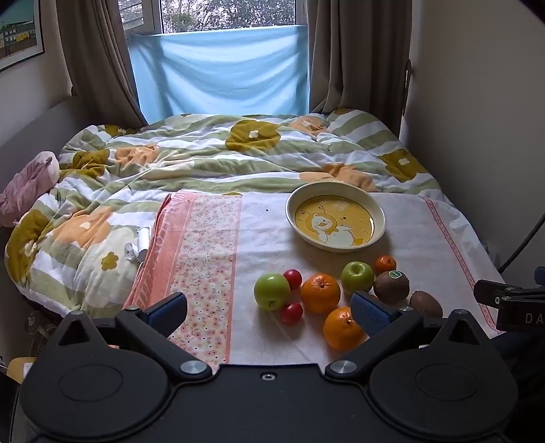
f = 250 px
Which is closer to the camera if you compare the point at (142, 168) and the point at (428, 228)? the point at (428, 228)
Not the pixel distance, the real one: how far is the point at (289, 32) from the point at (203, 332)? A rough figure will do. approx. 163 cm
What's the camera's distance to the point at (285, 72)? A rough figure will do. approx. 137 cm
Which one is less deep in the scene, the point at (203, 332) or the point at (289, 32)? the point at (203, 332)
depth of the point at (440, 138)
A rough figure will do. approx. 102 cm
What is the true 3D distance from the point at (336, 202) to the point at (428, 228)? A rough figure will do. approx. 22 cm
